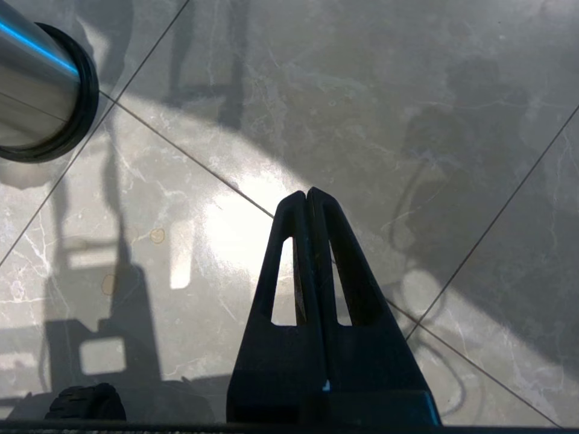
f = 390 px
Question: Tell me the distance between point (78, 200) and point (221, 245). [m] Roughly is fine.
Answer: 0.24m

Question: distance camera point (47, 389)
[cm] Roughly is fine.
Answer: 61cm

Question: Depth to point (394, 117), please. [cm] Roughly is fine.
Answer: 60cm

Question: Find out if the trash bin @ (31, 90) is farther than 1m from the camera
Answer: no

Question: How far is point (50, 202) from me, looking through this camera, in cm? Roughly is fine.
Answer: 61cm

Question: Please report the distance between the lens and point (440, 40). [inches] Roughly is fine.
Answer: 24in

